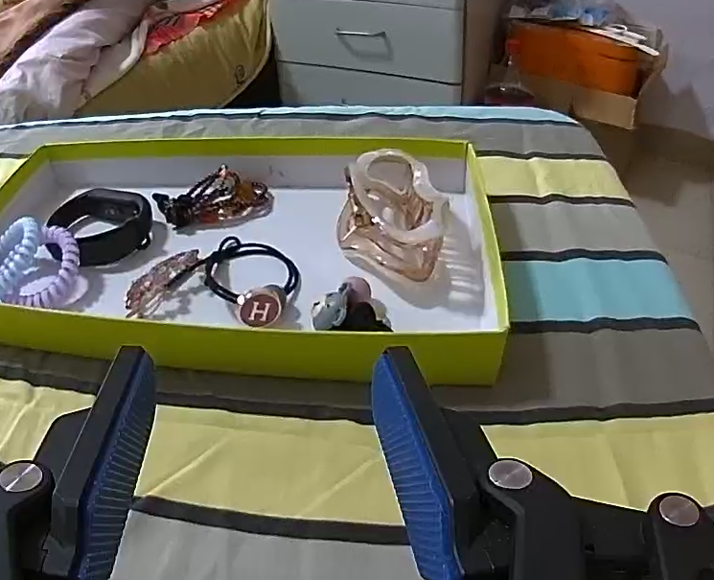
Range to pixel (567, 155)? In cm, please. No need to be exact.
Roughly 38 cm.

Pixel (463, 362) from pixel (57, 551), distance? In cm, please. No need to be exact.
I get 19 cm.

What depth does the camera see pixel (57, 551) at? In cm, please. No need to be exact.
It's 6 cm away.

